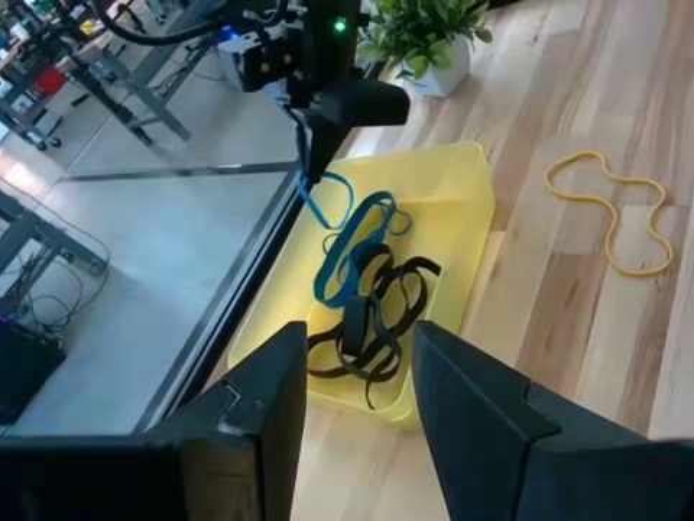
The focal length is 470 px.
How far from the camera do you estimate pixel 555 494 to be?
55 mm

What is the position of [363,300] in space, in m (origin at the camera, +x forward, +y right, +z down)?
(0.434, 0.015, 0.037)

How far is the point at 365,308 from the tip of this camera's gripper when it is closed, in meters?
0.32

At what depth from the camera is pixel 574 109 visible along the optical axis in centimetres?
47.5

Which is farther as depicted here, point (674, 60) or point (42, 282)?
point (42, 282)

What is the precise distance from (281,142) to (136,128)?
204.8 cm

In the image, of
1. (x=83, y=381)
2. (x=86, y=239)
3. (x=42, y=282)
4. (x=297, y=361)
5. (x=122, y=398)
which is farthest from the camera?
(x=86, y=239)

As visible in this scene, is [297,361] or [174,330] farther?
[174,330]

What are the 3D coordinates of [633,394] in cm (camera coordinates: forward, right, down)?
(30.9, 18.6, 8.7)

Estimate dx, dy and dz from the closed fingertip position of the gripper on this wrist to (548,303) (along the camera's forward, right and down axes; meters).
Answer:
(0.264, 0.153, 0.014)

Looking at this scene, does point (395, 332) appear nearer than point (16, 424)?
Yes

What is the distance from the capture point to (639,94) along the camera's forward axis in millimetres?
444

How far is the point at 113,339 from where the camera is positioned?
100.19 inches

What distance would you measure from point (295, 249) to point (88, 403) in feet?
7.64

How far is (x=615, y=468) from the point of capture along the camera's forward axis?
0.05 metres

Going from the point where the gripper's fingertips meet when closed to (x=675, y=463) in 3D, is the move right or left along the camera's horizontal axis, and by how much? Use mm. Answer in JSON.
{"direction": "right", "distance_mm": 22}

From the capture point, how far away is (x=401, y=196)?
523 millimetres

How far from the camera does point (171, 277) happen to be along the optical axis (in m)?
2.60

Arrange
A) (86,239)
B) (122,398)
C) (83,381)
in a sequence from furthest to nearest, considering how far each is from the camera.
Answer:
(86,239) > (83,381) > (122,398)

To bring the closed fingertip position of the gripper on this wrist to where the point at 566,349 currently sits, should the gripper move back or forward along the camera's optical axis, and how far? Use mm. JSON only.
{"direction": "forward", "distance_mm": 237}

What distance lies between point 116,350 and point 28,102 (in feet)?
10.72

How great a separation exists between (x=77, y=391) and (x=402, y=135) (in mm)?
2528

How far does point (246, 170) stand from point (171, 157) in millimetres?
1131

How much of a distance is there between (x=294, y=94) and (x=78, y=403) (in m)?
2.55

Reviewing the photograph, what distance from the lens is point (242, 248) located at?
2385mm

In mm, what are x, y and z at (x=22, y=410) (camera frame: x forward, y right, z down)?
(2645, -1918, 884)

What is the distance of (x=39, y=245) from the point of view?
300.8 cm
